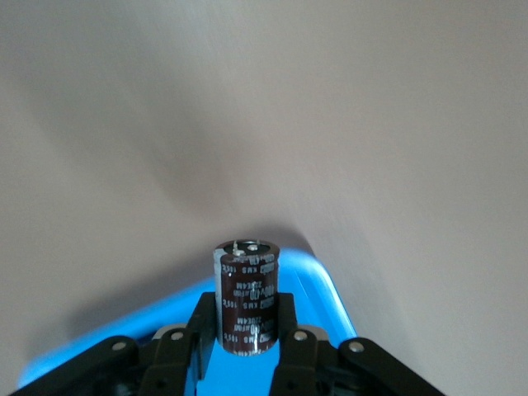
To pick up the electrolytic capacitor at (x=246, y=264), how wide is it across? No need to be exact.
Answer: I'd say 3 centimetres.
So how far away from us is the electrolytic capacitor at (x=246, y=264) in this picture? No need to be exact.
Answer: The depth is 13 centimetres.
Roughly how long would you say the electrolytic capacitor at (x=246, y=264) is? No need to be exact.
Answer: Best guess, 5 centimetres.
